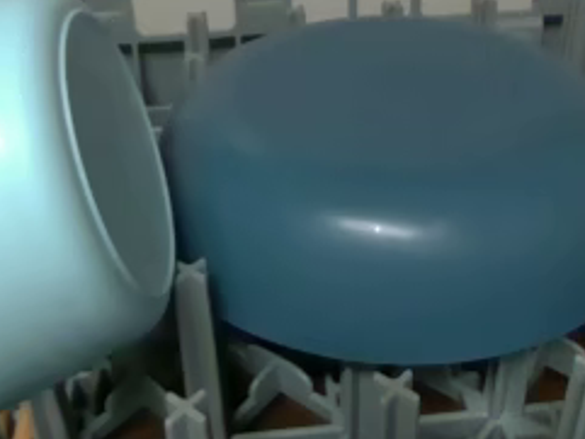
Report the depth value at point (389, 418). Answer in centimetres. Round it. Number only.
21

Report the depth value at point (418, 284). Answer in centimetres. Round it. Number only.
24

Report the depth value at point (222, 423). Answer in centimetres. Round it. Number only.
28

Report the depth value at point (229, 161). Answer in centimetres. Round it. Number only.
27

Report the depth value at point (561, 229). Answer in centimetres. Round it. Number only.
25

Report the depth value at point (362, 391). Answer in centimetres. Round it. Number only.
28

